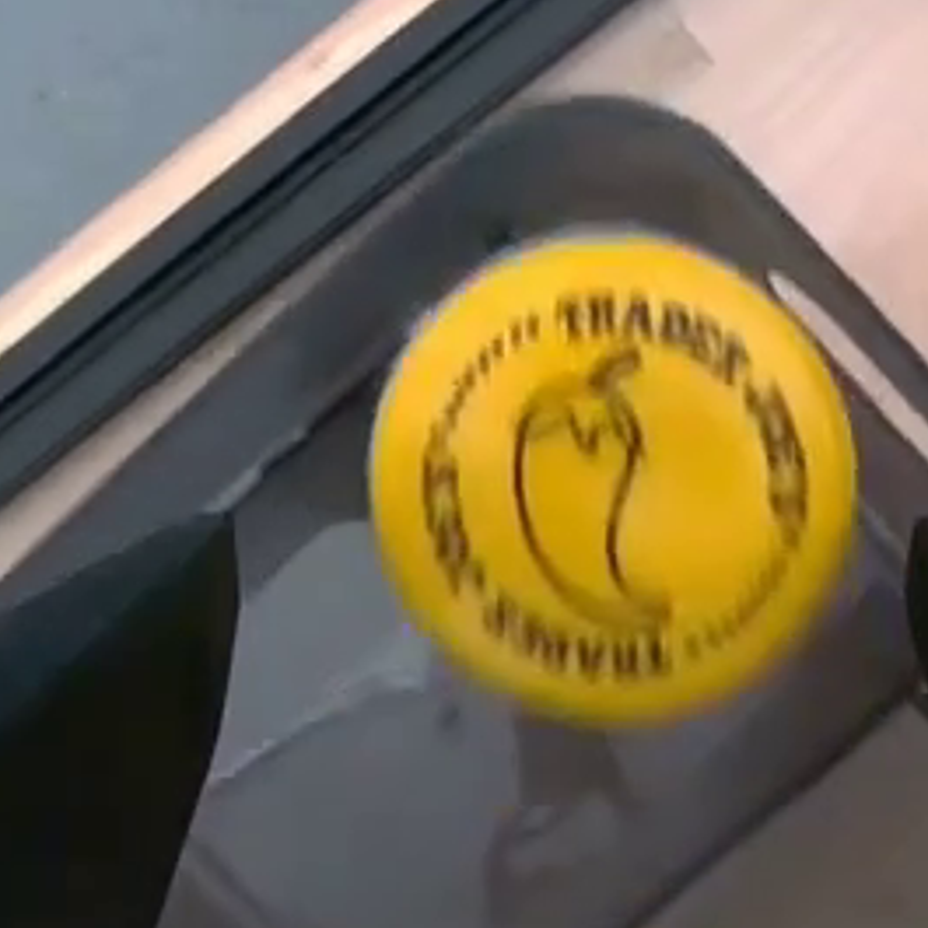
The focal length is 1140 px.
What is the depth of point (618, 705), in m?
0.109
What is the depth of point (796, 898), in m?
0.226
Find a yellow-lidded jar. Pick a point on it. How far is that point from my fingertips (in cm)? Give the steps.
Where the fingertips would meet: at (573, 582), depth ~ 11.0 cm
Yellow-lidded jar: at (614, 474), depth ~ 10.8 cm
Forward = object depth - fingertip depth = 10.8 - 11.0 = -0.2 cm
Right of the fingertips ~ 0.4 cm
Down from the fingertips ~ -1.0 cm
Total distance = sqrt(forward**2 + right**2 + down**2) = sqrt((-0.2)**2 + 0.4**2 + (-1.0)**2) = 1.1 cm
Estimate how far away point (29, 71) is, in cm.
104.0
